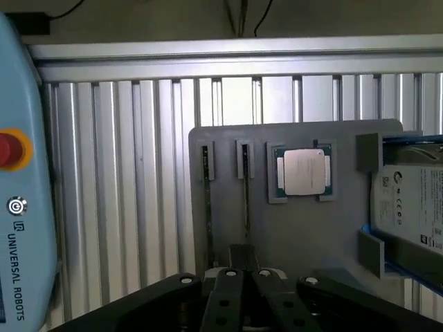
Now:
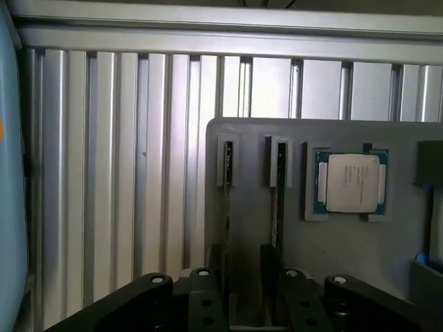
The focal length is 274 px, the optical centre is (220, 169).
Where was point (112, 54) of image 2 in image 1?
[111, 83]
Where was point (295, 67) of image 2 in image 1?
[257, 82]
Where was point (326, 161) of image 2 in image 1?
[282, 156]
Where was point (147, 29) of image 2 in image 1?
[137, 61]
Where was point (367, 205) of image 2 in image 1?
[317, 188]
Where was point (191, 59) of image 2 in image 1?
[173, 82]
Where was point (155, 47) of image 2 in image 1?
[144, 75]
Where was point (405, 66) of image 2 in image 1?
[343, 76]
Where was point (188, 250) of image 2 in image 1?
[181, 233]
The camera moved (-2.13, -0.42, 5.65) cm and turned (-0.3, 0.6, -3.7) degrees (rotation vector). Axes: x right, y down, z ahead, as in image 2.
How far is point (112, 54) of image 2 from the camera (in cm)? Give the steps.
In image 1: (111, 83)
Lens distortion: small
Corrected for the turn = (111, 83) rotated by (0.3, -0.6, 3.7) degrees = (113, 74)
Disparity in y = 74 − 54 = 20 px
Pixels from centre = 74 − 169 = -95 px
Depth = (focal length × move down − pixels from centre × move ahead) / disparity = (274 × (-0.42) − (-95) × 5.65) / 20 = (-115.08 − (-536.75)) / 20 = 421.67 / 20 = 21.1 cm
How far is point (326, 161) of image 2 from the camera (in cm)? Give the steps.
In image 1: (282, 156)
Lens distortion: small
Corrected for the turn = (282, 156) rotated by (0.3, -0.6, 3.7) degrees = (280, 159)
Disparity in x = 280 − 326 = -46 px
Pixels from centre = 280 − 220 = 60 px
Depth = (focal length × move right − pixels from centre × move ahead) / disparity = (274 × (-2.13) − 60 × 5.65) / (-46) = (-583.62 − 339) / (-46) = -922.62 / (-46) = 20.1 cm
